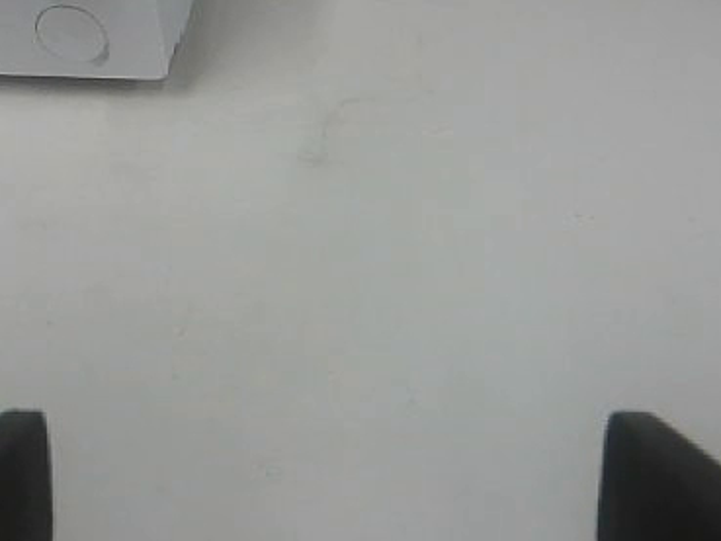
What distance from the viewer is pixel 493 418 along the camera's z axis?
0.411 metres

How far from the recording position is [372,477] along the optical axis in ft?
1.288

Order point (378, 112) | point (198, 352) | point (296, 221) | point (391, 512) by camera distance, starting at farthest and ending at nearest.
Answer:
1. point (378, 112)
2. point (296, 221)
3. point (198, 352)
4. point (391, 512)

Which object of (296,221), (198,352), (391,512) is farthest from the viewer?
(296,221)

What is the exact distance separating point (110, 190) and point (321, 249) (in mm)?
115

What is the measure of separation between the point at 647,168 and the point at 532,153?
59 millimetres

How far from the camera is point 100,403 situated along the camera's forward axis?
1.353 feet

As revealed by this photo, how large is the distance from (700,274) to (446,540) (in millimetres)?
182

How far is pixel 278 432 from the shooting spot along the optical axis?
1.327 feet

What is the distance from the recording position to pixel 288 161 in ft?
1.661

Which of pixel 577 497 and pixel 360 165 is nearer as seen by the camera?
pixel 577 497

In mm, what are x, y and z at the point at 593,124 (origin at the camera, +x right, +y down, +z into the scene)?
(125, -79, 529)

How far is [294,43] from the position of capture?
56.8 cm

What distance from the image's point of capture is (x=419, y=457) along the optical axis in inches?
15.69

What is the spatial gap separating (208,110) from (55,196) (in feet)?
0.317

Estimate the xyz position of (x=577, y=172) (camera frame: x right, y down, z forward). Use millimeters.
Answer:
(111, -50, 504)

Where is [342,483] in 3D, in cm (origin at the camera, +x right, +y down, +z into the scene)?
(-0.7, 8.4, 39.1)

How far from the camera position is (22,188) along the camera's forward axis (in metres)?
0.491

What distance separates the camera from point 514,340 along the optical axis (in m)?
0.436

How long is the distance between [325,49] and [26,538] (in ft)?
1.592

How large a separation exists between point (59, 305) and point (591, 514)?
0.808 ft

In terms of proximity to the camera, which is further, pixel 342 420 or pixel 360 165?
pixel 360 165

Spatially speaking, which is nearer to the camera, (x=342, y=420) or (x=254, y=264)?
(x=342, y=420)
